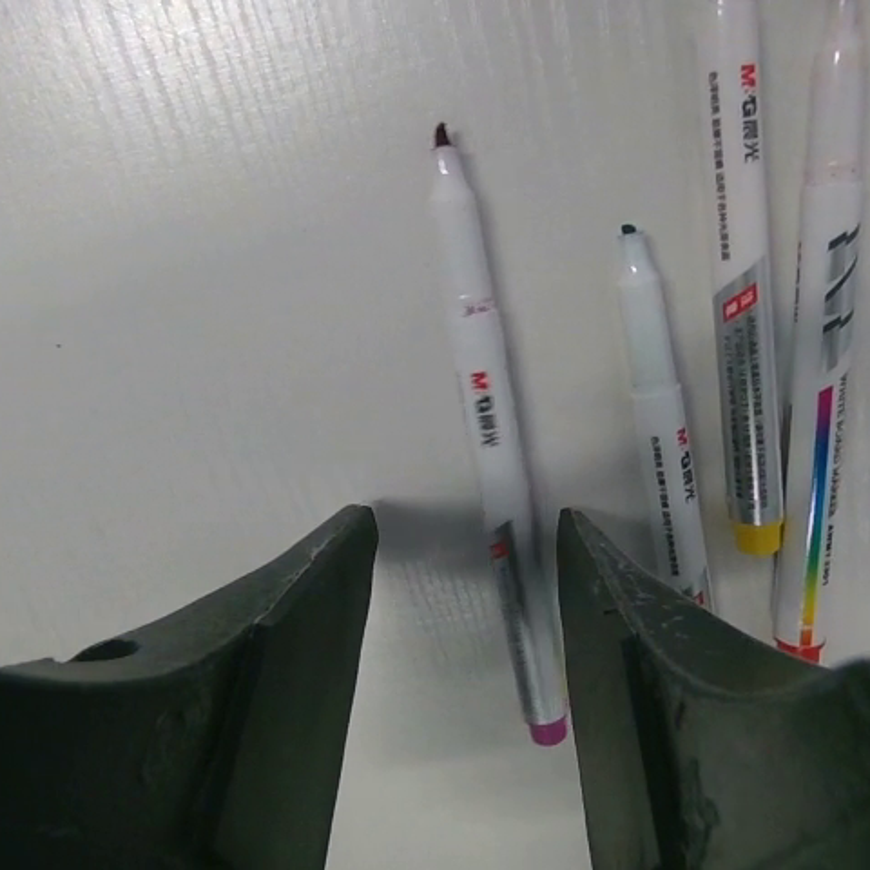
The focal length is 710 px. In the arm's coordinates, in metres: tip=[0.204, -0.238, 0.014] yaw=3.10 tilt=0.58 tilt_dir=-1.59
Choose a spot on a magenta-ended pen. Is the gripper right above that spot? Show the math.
Magenta-ended pen: pixel (492, 399)
Spot straight below the gripper: (498, 529)
Error right in the picture ≈ -0.002 m
Error up in the picture ≈ 0.028 m
Picture right, in the arm's axes = (cos(yaw), sin(yaw)) = (cos(3.10), sin(3.10)) = (-0.999, 0.042)
Picture up, in the arm's axes = (-sin(yaw), cos(yaw)) = (-0.042, -0.999)
Move = error right × picture right + error up × picture up = -0.002 × (-0.999, 0.042) + 0.028 × (-0.042, -0.999) = (0.001, -0.028) m
New position = tip + move = (0.204, -0.238) + (0.001, -0.028) = (0.205, -0.266) m
Length of the move = √(0.001² + (-0.028)²) = 0.028 m
Lined up (within 0.02 m)? 0.028 ≥ 0.02, so no
